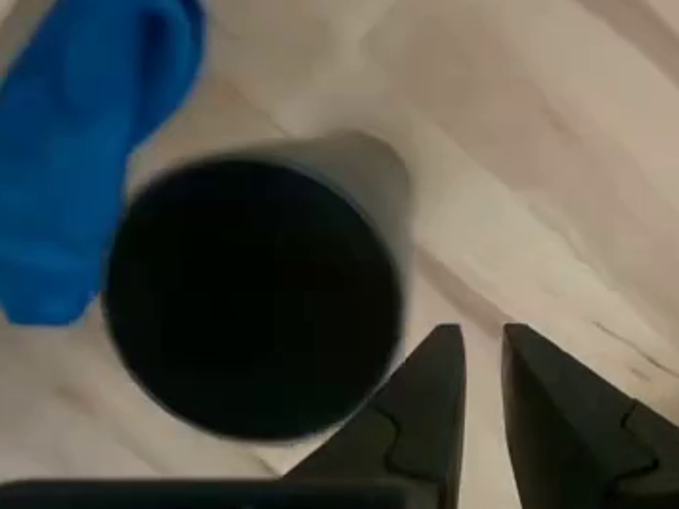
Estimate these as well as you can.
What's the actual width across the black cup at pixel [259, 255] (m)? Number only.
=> 0.074
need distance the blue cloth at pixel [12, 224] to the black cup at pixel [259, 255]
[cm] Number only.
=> 18.2
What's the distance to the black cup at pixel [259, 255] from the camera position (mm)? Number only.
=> 150
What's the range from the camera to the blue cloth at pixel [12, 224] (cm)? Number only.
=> 26.6
